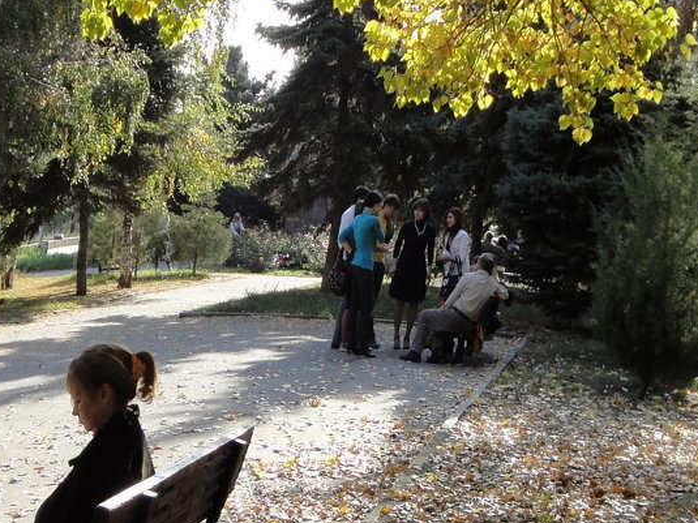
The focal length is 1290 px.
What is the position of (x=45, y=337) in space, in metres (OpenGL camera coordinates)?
(-4.93, -1.22, -20.57)

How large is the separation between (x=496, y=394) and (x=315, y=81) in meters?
14.5

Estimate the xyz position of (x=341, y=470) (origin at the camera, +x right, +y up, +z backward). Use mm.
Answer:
(-60, -1646, -10122)

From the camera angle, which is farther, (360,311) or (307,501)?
(360,311)

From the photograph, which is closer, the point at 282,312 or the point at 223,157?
the point at 282,312

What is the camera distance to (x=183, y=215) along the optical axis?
42754mm

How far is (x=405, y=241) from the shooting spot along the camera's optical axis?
1696cm

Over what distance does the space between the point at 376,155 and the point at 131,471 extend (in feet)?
76.3

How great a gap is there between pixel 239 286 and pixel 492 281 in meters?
19.2

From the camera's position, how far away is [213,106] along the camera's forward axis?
31.7m

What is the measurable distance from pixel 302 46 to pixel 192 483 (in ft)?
77.8

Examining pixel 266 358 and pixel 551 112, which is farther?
pixel 551 112

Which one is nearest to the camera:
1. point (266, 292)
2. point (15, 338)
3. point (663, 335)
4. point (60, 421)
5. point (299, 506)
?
point (299, 506)

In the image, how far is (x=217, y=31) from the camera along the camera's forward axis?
2723 centimetres

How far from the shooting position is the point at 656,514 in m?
9.66

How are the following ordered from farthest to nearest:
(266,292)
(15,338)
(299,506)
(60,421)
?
(266,292), (15,338), (60,421), (299,506)

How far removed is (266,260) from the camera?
4934 centimetres

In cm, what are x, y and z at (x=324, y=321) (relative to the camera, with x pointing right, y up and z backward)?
(-43, -104, -2243)

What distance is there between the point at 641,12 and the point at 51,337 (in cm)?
1178

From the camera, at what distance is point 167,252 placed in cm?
4368

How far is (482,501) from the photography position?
931cm

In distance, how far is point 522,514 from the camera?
9034mm

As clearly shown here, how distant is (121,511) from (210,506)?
1.65m
